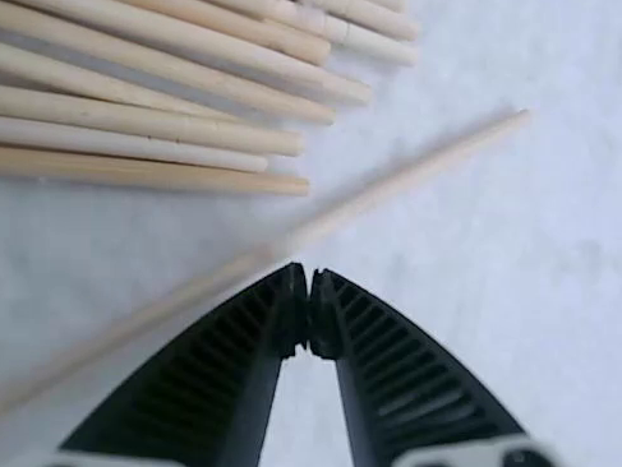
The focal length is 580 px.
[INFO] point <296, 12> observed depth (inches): 6.6
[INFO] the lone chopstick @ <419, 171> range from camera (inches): 7.4
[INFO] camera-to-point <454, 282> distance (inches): 7.6
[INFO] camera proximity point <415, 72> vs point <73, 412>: point <73, 412>
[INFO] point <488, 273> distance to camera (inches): 7.7
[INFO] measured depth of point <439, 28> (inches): 7.4
